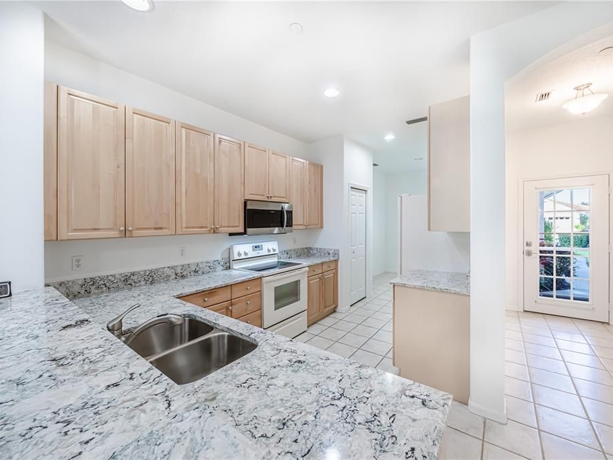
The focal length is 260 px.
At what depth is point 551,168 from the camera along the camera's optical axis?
360cm

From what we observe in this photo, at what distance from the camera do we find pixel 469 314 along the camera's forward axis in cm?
193

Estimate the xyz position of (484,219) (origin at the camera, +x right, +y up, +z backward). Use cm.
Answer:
(125, 7, -174)

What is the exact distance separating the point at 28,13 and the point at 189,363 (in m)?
2.32

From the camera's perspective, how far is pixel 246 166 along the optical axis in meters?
3.05

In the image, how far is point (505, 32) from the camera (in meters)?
1.68

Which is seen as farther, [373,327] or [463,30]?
[373,327]

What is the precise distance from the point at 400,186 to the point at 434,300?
5263mm

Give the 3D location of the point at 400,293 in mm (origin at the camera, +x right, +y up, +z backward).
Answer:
(861, -573, -2308)

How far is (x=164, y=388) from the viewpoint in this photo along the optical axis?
26.1 inches

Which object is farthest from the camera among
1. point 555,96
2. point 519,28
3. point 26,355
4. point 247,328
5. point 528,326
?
point 528,326

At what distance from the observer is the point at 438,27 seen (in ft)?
5.65

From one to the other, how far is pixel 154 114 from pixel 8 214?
125 centimetres

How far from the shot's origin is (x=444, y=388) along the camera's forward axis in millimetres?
2066

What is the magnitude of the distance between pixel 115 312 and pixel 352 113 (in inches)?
120

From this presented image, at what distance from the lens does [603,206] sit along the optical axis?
328 centimetres

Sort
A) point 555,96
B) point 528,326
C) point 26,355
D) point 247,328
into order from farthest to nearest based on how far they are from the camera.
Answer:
point 528,326 > point 555,96 > point 247,328 > point 26,355

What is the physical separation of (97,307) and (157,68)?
2.01 meters

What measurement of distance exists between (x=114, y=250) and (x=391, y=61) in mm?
2875

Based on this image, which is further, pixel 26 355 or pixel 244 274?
pixel 244 274

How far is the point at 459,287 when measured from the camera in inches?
79.9

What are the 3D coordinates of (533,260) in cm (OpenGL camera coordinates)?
(347, -47, -375)

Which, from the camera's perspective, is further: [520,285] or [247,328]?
[520,285]
